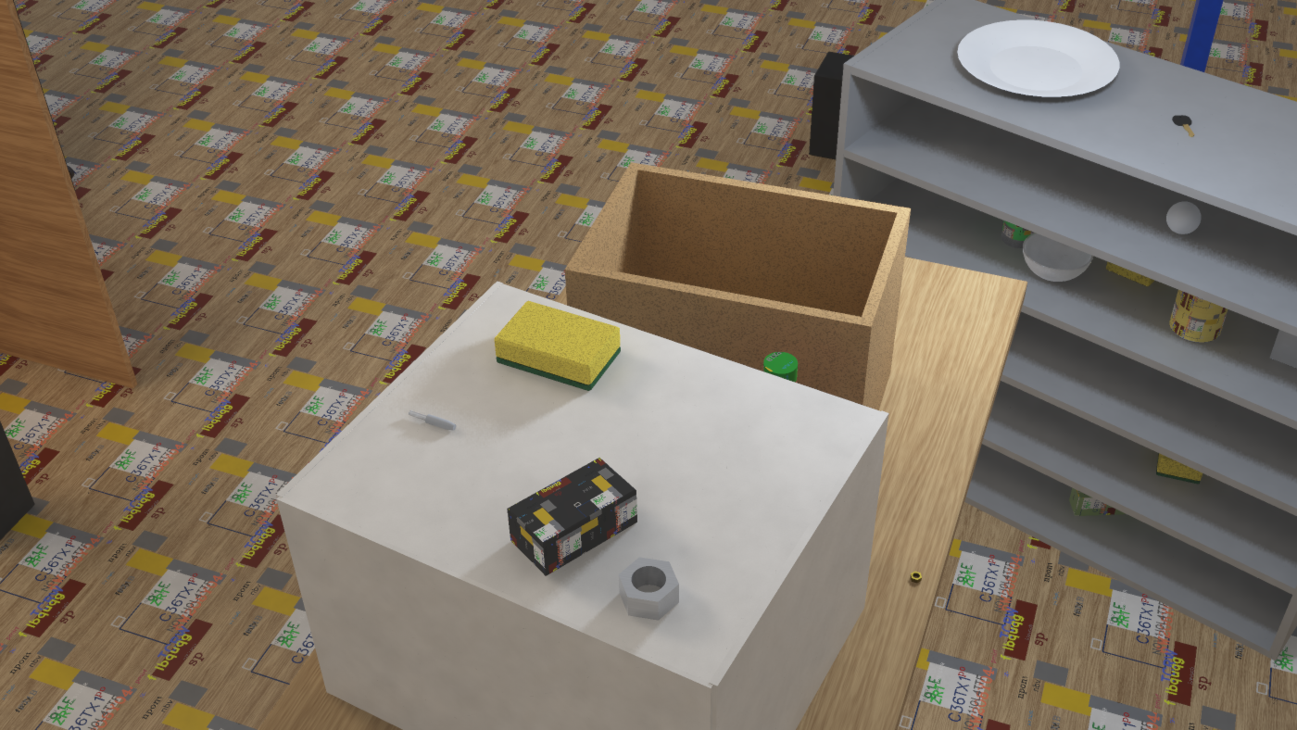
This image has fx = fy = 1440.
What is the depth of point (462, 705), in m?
1.174
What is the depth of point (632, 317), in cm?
140.5
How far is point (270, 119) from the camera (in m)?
3.563
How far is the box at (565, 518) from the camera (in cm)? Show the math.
Actual size ≈ 9.4 cm
Opposite edges: (518, 547), (627, 482)
Size in the image = √((627 − 518)² + (547 − 482)²) = 127 px
Depth = focal length × actual size / size in the image = 1440 × 9.4 / 127 = 106.6 cm
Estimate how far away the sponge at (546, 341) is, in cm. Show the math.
Actual size ≈ 9.8 cm
Opposite edges: (503, 329), (613, 361)
Size in the image = √((613 − 503)² + (361 − 329)²) = 115 px
Depth = focal length × actual size / size in the image = 1440 × 9.8 / 115 = 122.7 cm
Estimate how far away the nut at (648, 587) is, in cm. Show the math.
Actual size ≈ 4.4 cm
Opposite edges: (648, 559), (648, 618)
Size in the image = 618 − 559 = 59 px
Depth = focal length × actual size / size in the image = 1440 × 4.4 / 59 = 107.4 cm
